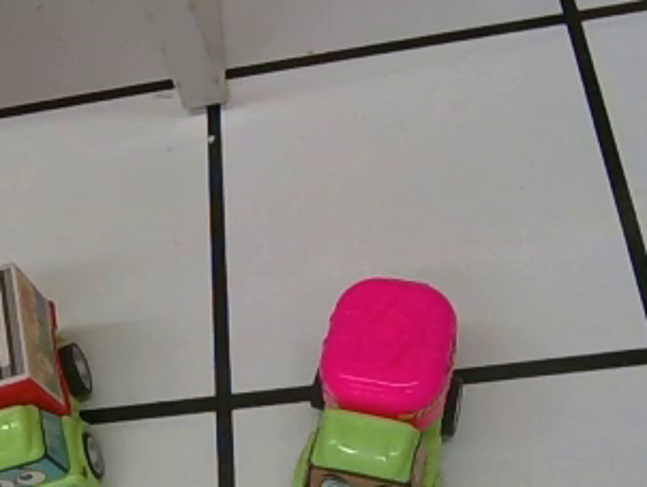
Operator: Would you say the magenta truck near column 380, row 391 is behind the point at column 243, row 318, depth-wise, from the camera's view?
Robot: no
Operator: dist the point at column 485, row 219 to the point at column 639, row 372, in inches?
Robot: 2.0 inches
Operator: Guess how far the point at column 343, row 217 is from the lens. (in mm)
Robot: 220 millimetres
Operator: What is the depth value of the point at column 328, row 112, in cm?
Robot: 23.8 centimetres
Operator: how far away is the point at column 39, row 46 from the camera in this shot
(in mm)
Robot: 265 millimetres
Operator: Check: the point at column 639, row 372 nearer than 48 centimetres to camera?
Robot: yes
